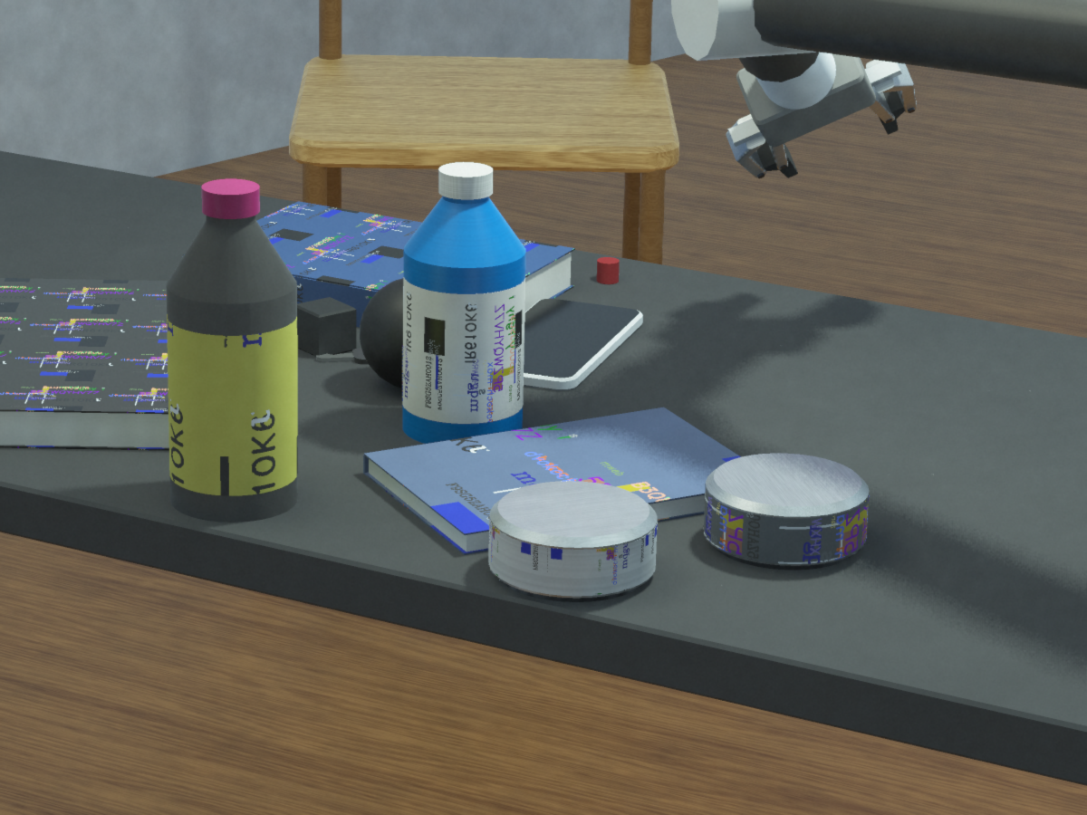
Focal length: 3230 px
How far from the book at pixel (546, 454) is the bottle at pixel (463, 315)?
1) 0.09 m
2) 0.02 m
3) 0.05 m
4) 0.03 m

1

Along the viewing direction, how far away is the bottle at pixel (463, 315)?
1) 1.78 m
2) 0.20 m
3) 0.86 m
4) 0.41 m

1

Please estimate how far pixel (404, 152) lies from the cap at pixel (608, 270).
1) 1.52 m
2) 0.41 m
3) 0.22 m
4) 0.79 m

1

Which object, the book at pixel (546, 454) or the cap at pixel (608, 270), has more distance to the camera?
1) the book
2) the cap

2

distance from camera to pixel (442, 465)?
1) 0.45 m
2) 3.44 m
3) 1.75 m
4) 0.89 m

3

